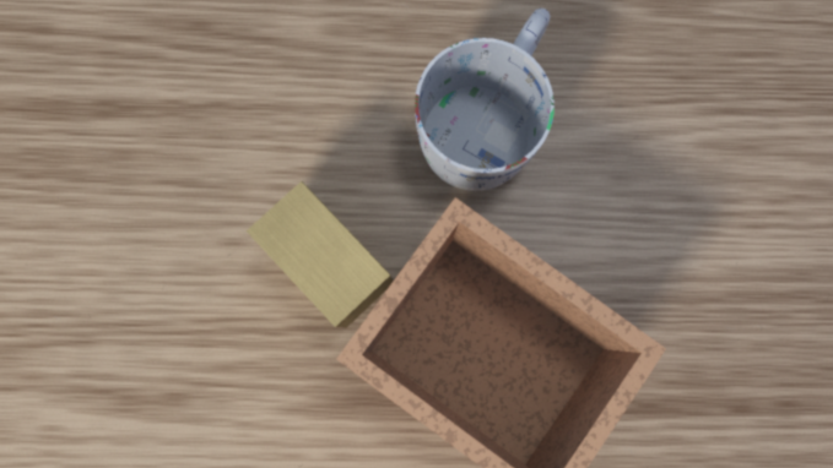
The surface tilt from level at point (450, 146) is 0 deg.
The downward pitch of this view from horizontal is 83 deg.
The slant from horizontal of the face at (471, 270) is 0 deg.
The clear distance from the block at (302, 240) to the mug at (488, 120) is 2.4 in.
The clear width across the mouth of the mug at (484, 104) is 2.8 in.
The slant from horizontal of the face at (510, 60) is 89 deg.
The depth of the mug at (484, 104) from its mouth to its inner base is 2.6 in.
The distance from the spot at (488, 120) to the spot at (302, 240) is 5.7 in.
